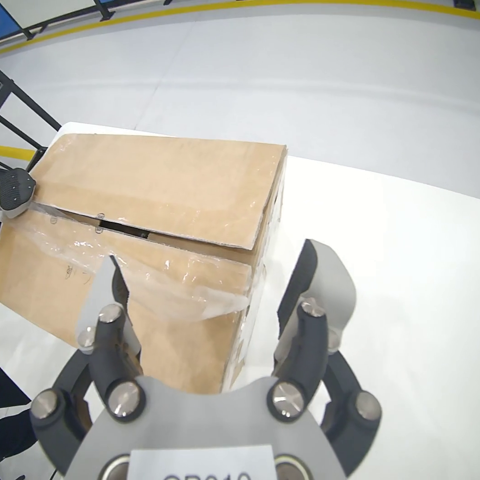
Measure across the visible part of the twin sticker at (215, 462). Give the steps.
Real size ≈ 3.2 cm
Endpoints: (129, 462), (274, 462)
Apparent size = 274 - 129 = 145 px
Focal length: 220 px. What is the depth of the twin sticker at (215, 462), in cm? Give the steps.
Depth = focal length × real size / apparent size = 220 × 3.2 / 145 = 4.9 cm
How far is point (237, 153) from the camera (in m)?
0.221
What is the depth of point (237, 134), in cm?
122.5
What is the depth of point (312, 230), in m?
0.338
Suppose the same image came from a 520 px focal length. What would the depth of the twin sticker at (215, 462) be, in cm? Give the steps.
Depth = focal length × real size / apparent size = 520 × 3.2 / 145 = 11.5 cm
